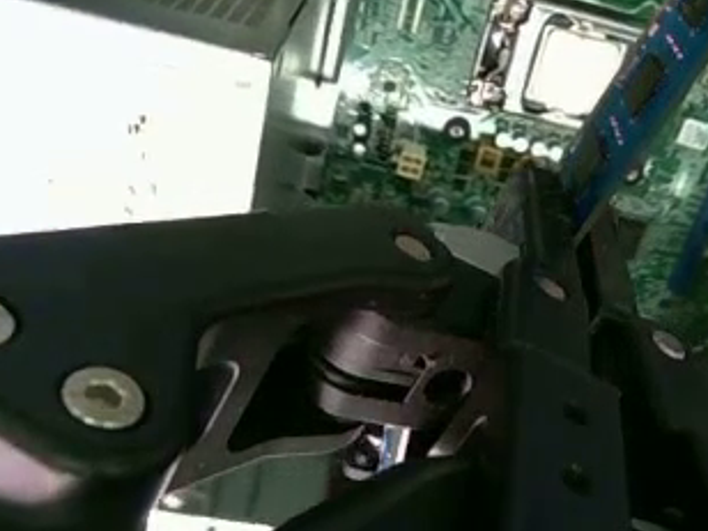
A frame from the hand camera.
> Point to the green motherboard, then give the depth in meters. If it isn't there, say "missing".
447,1, 0.343 m
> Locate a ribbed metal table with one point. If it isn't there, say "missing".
missing
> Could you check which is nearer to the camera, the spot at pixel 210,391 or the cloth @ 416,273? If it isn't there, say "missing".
missing
